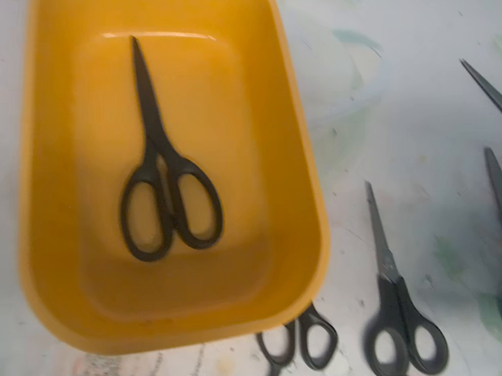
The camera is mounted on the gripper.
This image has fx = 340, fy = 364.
Prompt: From the fingertips, how would one move along the gripper's axes to arrive at the yellow storage box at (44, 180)? Measure in inches. Round it. Format: JSON Positive means right and down and forward.
Response: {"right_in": -4, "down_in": 0, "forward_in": 4}

